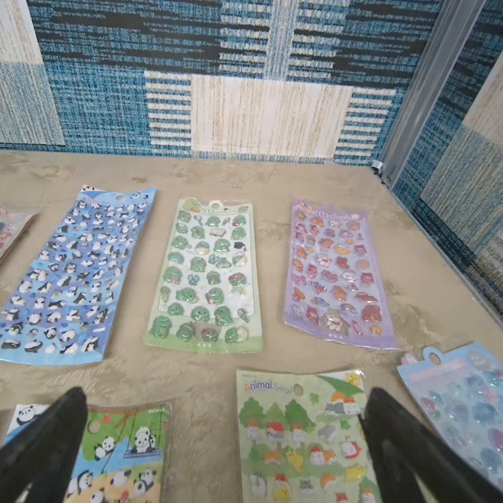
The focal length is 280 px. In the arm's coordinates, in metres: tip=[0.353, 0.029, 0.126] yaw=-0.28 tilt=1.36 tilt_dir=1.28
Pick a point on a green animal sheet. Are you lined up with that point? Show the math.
Green animal sheet: pixel (299, 436)
Spot straight below the gripper: (216, 501)
Gap right in the picture ≈ 0.055 m
Gap up in the picture ≈ 0.033 m
Picture right, in the arm's axes = (cos(yaw), sin(yaw)) = (cos(-0.28), sin(-0.28)) = (0.961, -0.276)
Picture up, in the arm's axes = (-sin(yaw), cos(yaw)) = (0.276, 0.961)
Move = gap right × picture right + gap up × picture up = 0.055 × (0.961, -0.276) + 0.033 × (0.276, 0.961) = (0.062, 0.017) m
Target = tip + move = (0.353, 0.029) + (0.062, 0.017) = (0.415, 0.046) m
Distance to move = √(0.062² + 0.017²) = 0.064 m
Lined up (within 0.02 m)? 0.064 ≥ 0.02, so no
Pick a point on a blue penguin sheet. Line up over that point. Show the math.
Blue penguin sheet: pixel (73, 274)
Spot straight below the gripper: (216, 501)
Gap right in the picture ≈ -0.146 m
Gap up in the picture ≈ 0.156 m
Picture right, in the arm's axes = (cos(yaw), sin(yaw)) = (cos(-0.28), sin(-0.28)) = (0.961, -0.276)
Picture up, in the arm's axes = (-sin(yaw), cos(yaw)) = (0.276, 0.961)
Move = gap right × picture right + gap up × picture up = -0.146 × (0.961, -0.276) + 0.156 × (0.276, 0.961) = (-0.097, 0.190) m
Target = tip + move = (0.353, 0.029) + (-0.097, 0.190) = (0.256, 0.219) m
Distance to move = √((-0.097)² + 0.190²) = 0.213 m
Lined up to begin with (within 0.02 m)? 0.213 ≥ 0.02, so no
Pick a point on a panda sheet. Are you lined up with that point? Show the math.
Panda sheet: pixel (125, 453)
Spot straight below the gripper: (216, 501)
Gap right in the picture ≈ -0.058 m
Gap up in the picture ≈ 0.020 m
Picture right, in the arm's axes = (cos(yaw), sin(yaw)) = (cos(-0.28), sin(-0.28)) = (0.961, -0.276)
Picture up, in the arm's axes = (-sin(yaw), cos(yaw)) = (0.276, 0.961)
Move = gap right × picture right + gap up × picture up = -0.058 × (0.961, -0.276) + 0.020 × (0.276, 0.961) = (-0.050, 0.035) m
Target = tip + move = (0.353, 0.029) + (-0.050, 0.035) = (0.303, 0.064) m
Distance to move = √((-0.050)² + 0.035²) = 0.061 m
Lined up (within 0.02 m)? 0.061 ≥ 0.02, so no
